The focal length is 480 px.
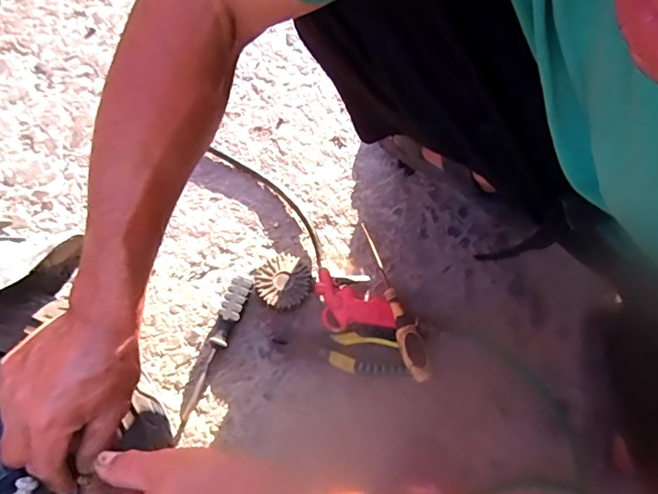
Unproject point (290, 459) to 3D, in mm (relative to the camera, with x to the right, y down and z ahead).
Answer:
(-45, 249, 566)

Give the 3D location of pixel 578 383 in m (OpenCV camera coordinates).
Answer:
(0.323, 0.177, 0.624)

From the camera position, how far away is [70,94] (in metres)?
0.718

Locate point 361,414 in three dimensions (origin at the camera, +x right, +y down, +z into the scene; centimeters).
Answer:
(4.0, 20.6, 59.4)

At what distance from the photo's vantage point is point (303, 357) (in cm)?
61.1

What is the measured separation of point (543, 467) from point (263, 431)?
0.346 metres

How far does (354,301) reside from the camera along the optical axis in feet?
2.012

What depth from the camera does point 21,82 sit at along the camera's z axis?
72.3cm

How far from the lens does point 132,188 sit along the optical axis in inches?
13.15

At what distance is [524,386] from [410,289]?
0.193 m

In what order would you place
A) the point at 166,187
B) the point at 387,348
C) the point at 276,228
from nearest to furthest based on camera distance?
1. the point at 166,187
2. the point at 387,348
3. the point at 276,228

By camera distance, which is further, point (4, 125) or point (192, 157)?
point (4, 125)

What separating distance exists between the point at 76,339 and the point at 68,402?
46mm

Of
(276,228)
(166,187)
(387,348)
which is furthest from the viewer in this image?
(276,228)

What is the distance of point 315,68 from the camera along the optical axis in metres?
0.746

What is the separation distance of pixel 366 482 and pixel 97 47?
740 mm

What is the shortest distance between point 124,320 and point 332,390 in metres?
0.309

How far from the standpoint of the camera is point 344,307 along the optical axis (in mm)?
611

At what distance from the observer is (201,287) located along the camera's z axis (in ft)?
2.081

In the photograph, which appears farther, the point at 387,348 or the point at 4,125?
the point at 4,125

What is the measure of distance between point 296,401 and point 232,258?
20.4 centimetres

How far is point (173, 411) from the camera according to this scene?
58.5 cm

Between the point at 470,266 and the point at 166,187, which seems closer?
the point at 166,187
